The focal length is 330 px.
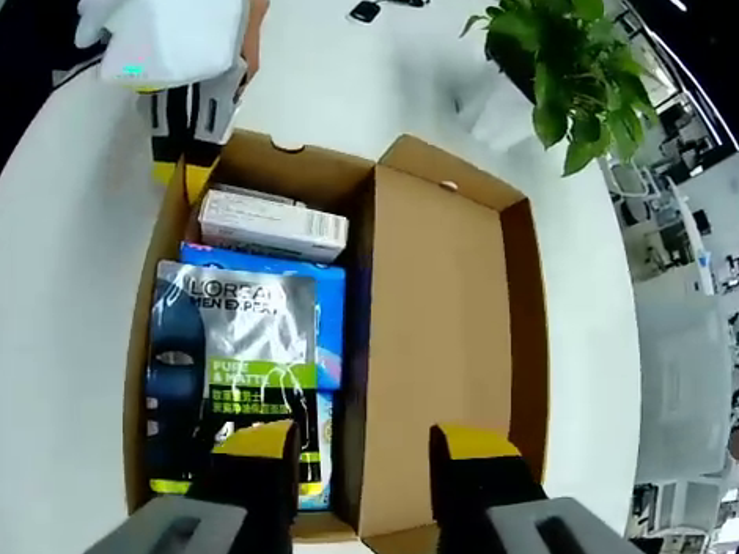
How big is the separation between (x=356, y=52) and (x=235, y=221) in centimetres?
40.8

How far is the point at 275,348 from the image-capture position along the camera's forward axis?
0.222 metres

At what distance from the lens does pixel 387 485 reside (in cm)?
19.8

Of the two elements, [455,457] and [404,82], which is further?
[404,82]

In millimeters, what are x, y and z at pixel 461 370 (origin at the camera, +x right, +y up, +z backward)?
(76, -76, -257)

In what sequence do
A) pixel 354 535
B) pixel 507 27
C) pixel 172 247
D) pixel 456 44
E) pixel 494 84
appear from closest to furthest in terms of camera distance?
1. pixel 354 535
2. pixel 172 247
3. pixel 507 27
4. pixel 494 84
5. pixel 456 44

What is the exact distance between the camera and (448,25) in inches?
26.01

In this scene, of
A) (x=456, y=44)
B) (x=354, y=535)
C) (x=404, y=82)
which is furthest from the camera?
(x=456, y=44)

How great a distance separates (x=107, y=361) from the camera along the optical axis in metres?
0.214

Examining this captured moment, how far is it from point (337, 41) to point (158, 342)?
1.712ft

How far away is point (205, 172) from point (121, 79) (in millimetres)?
125

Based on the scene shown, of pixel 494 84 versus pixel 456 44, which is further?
pixel 456 44

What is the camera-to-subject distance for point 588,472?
1.336 feet

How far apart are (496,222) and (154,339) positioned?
1.076 feet

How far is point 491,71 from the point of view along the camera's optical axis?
410 mm

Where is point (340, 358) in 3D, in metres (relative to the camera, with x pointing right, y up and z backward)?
(-0.021, -0.061, -0.246)

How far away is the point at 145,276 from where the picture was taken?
0.588ft

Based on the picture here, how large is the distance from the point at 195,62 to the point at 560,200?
0.645 meters

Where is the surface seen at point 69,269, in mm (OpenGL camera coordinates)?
(-277, 7, -216)

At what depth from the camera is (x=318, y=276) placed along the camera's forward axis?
25.9 centimetres

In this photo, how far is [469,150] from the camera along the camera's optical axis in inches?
19.09

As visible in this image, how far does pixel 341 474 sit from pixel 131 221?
0.954 ft

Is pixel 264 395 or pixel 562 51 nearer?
pixel 264 395
